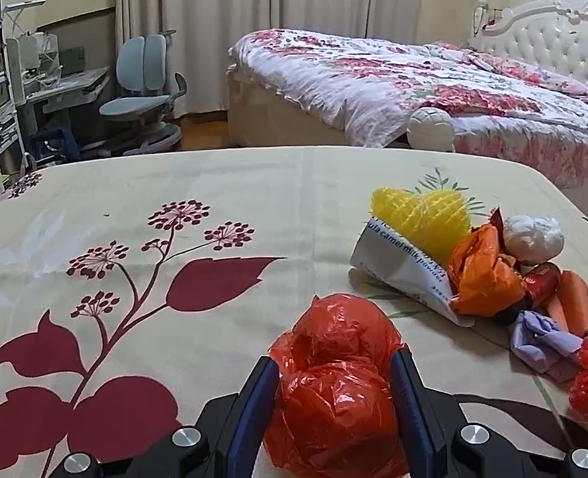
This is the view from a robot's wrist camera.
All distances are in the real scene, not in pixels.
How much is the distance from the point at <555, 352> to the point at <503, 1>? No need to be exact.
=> 322 centimeters
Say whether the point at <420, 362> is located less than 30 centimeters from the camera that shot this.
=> yes
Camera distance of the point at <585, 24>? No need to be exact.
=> 160 centimeters
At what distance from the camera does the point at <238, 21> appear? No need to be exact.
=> 249 centimeters
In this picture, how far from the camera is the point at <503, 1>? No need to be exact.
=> 223 centimeters
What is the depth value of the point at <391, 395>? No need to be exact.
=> 10 centimeters
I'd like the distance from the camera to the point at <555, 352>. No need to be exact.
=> 17 centimeters
